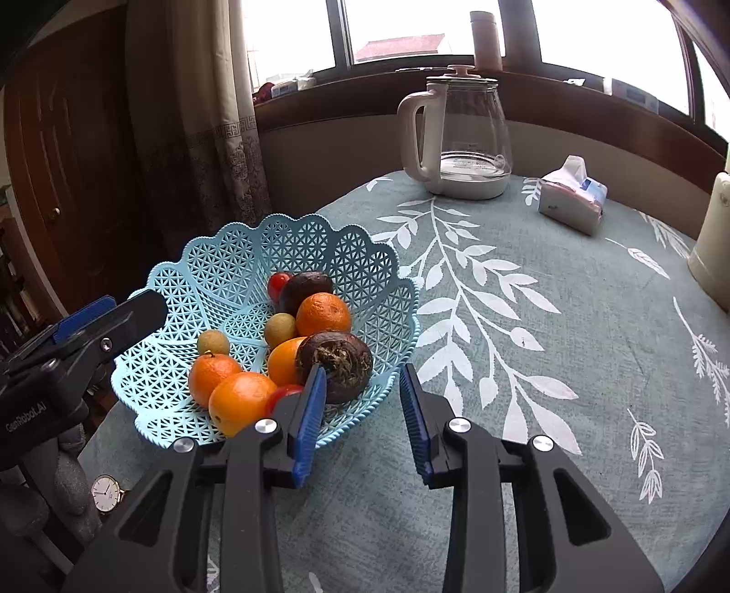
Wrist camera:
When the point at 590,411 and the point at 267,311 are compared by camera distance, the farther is the point at 267,311.
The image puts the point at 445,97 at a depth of 29.3 cm.
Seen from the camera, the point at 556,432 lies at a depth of 13.0 cm.
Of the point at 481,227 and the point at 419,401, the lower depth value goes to the point at 419,401.
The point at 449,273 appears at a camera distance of 24.9 cm.
